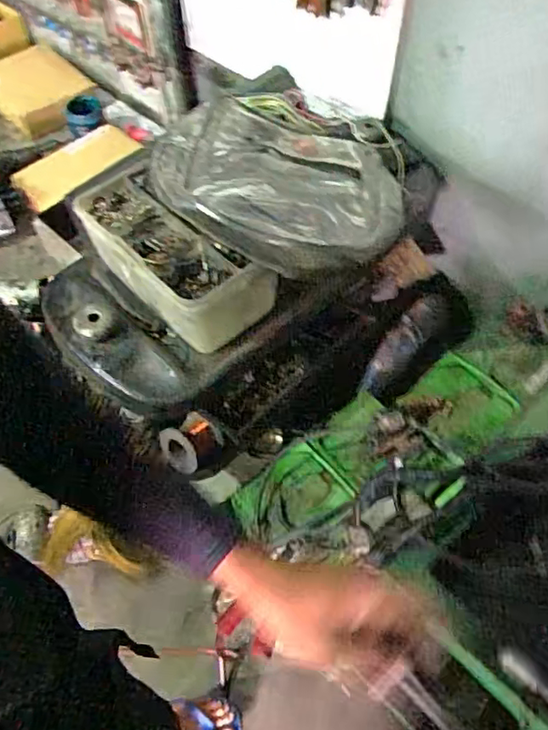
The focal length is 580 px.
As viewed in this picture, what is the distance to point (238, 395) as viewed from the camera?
955 millimetres

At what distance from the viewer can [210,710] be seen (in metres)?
1.268

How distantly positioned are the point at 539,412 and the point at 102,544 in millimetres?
1001

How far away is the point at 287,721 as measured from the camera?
1.301 meters

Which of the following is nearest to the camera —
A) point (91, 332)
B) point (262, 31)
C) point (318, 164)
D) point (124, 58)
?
point (91, 332)

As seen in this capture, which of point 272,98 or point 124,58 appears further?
point 124,58

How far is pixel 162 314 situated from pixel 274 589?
0.473 m

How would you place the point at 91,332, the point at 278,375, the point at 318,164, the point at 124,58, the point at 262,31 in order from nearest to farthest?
the point at 91,332 < the point at 318,164 < the point at 278,375 < the point at 262,31 < the point at 124,58

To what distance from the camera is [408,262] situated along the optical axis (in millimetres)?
1085

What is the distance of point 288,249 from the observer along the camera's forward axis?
2.298 feet

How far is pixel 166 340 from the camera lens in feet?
2.668

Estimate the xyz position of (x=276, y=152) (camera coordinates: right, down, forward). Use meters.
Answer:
(0.004, -0.320, 0.879)

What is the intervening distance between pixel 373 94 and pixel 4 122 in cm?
103.4

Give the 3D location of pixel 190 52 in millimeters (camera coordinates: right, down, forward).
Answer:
(-185, -689, 1284)

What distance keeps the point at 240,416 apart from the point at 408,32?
2.184ft

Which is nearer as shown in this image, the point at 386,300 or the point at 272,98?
the point at 272,98

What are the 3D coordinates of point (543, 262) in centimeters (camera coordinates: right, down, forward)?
(45.8, -17.4, 99.2)

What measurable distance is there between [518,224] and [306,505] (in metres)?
0.584

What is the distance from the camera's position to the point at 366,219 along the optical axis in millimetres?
806

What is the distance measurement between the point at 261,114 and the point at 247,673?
3.917 feet

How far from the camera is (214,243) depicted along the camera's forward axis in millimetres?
772

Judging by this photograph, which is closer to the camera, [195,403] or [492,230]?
[195,403]

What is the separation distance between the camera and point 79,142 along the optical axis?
139.2cm
